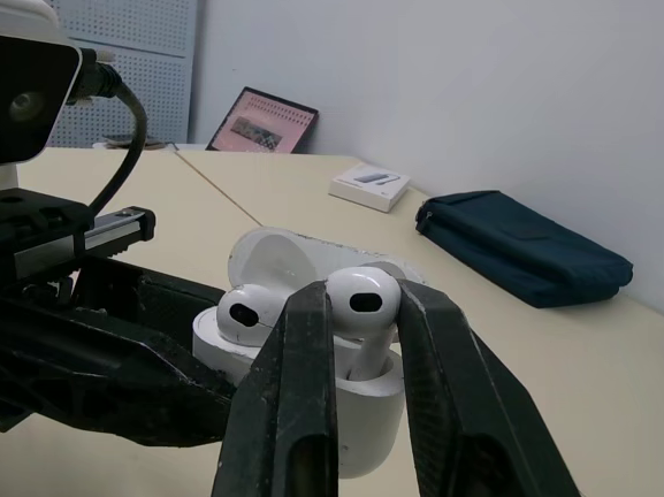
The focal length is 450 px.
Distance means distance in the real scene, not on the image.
The segment joining the spot at (25, 261) and the spot at (77, 216) has a length of 0.8 inches.
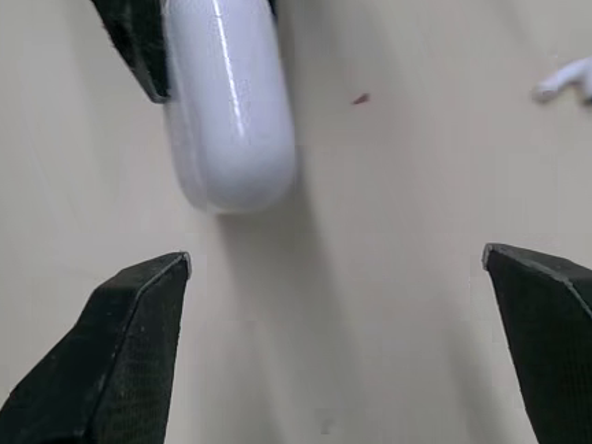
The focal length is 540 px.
The segment joining the spot at (261, 355) and the spot at (552, 392) has a length of 4.2 inches.
